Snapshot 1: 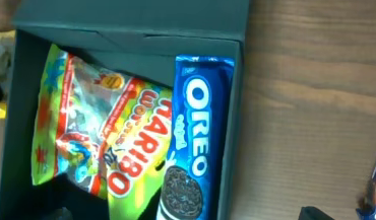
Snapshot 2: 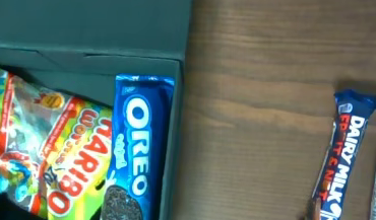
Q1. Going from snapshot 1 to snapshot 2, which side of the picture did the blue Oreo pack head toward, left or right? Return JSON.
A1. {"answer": "left"}

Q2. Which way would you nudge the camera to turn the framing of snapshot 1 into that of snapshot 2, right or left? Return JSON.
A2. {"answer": "right"}

